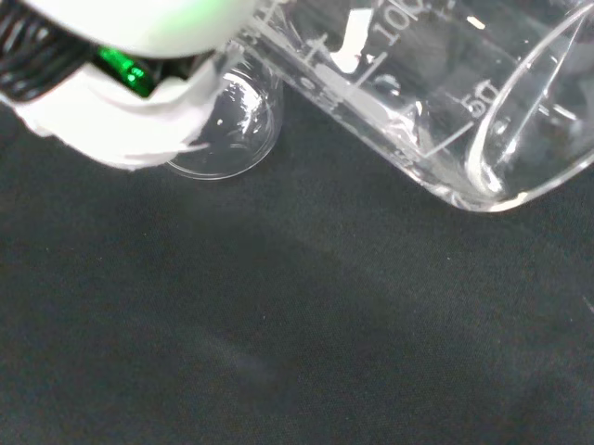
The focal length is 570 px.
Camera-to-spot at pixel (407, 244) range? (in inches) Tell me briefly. About 9.0 inches.
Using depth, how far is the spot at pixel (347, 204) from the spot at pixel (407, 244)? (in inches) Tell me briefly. It comes to 1.2 inches.
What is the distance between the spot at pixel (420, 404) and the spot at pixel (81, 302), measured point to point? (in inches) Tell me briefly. Best guess: 5.2 inches.
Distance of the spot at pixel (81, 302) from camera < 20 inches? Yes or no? Yes
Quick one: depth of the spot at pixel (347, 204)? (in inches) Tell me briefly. It's 9.3 inches away.
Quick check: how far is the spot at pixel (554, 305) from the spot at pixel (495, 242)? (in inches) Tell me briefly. The distance is about 1.3 inches.
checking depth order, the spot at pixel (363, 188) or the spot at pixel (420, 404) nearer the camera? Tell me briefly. Going with the spot at pixel (420, 404).
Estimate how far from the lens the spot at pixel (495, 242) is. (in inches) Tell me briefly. Its depth is about 9.1 inches.
